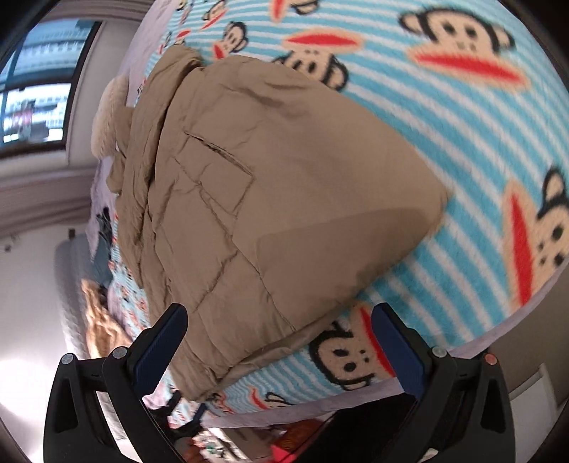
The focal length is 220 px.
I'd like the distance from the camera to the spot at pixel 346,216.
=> 110 mm
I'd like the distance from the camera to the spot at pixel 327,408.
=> 176 mm
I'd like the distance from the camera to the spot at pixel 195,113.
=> 196 mm
